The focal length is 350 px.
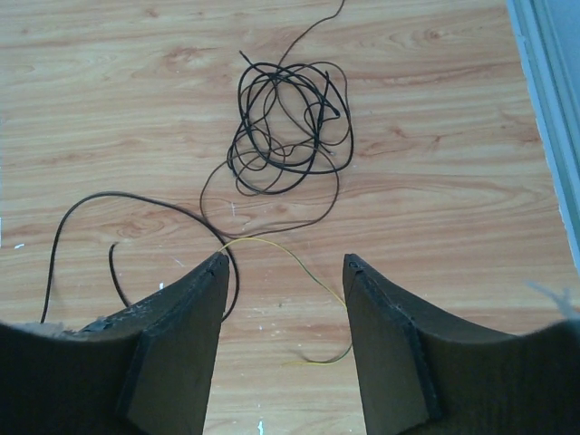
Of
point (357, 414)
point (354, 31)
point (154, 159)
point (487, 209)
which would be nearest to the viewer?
point (357, 414)

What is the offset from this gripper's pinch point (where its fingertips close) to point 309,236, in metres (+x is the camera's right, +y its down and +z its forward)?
(0.027, 0.000, 0.183)

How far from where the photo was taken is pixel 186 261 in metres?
0.332

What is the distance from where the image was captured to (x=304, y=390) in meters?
0.300

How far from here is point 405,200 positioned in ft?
1.104

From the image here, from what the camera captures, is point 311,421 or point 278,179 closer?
point 311,421

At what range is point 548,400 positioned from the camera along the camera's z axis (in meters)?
0.038

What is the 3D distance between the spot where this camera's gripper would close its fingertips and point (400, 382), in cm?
8.1

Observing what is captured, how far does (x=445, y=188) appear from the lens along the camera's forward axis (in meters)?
0.337

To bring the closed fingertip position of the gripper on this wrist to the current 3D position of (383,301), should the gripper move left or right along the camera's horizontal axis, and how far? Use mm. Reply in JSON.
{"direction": "right", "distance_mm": 32}

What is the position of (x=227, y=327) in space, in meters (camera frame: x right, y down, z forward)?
(-0.054, 0.101, 0.315)

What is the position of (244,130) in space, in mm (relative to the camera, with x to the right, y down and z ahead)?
(-44, -87, 360)

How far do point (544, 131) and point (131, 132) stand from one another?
420 millimetres

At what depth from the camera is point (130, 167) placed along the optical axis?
0.358 metres

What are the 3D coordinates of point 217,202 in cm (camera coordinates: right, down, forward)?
(-6.8, -1.2, 34.4)

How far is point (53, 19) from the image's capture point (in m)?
0.408

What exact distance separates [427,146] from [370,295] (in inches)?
11.30

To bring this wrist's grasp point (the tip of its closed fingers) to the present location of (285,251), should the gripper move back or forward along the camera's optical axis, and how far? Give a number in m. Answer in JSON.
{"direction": "forward", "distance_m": 0.181}

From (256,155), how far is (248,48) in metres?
0.128

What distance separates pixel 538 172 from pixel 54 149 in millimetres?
489

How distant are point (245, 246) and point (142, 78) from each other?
0.725 ft

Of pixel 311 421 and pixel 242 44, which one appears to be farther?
pixel 242 44

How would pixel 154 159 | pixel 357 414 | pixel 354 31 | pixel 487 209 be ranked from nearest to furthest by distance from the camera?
pixel 357 414, pixel 487 209, pixel 154 159, pixel 354 31

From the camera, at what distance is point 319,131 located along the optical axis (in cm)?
35.8

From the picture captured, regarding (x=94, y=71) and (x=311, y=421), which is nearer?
(x=311, y=421)

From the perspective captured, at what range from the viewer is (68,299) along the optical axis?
1.074 ft

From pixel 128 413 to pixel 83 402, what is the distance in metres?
0.015
